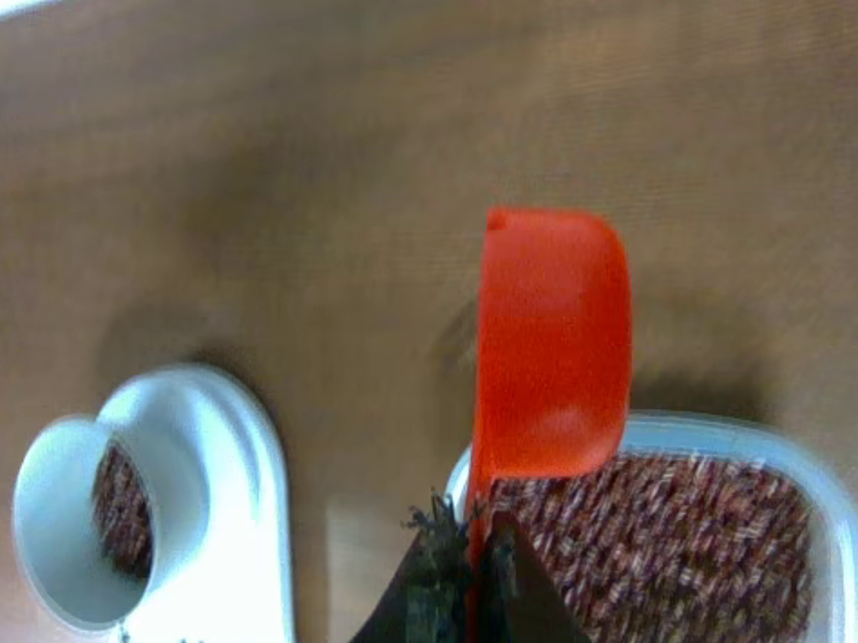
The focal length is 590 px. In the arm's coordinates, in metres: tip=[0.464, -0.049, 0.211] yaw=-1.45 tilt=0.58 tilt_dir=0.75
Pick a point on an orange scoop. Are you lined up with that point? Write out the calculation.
Orange scoop: pixel (552, 288)
Spot straight below the gripper: (636, 404)
Gap right in the image ≈ 0.010 m (as if seen from straight overhead; perspective puts the point's pixel left of the landing spot)
Gap up in the image ≈ 0.040 m
Image right, in the arm's axes = (cos(yaw), sin(yaw)) = (cos(-1.45), sin(-1.45)) = (0.121, -0.993)
Image up, in the arm's axes = (-sin(yaw), cos(yaw)) = (0.993, 0.121)
Move = gap right · image right + gap up · image up = 0.010 · (0.121, -0.993) + 0.040 · (0.993, 0.121) = (0.041, -0.005) m
New position = tip + move = (0.464, -0.049) + (0.041, -0.005) = (0.505, -0.054) m
Distance to move = √(0.041² + (-0.005)²) = 0.041 m
Lined up (within 0.02 m)? 0.041 ≥ 0.02, so no
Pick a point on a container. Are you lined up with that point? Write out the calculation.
Container: pixel (657, 433)
Spot straight below the gripper: (636, 404)
Gap right in the image ≈ 0.017 m
Gap up in the image ≈ -0.004 m
Image right, in the arm's axes = (cos(yaw), sin(yaw)) = (cos(-1.45), sin(-1.45)) = (0.121, -0.993)
Image up, in the arm's axes = (-sin(yaw), cos(yaw)) = (0.993, 0.121)
Move = gap right · image right + gap up · image up = 0.017 · (0.121, -0.993) + (-0.004) · (0.993, 0.121) = (-0.002, -0.017) m
New position = tip + move = (0.464, -0.049) + (-0.002, -0.017) = (0.462, -0.066) m
Distance to move = √((-0.002)² + (-0.017)²) = 0.017 m
Lined up (within 0.02 m)? 0.017 < 0.02, so yes
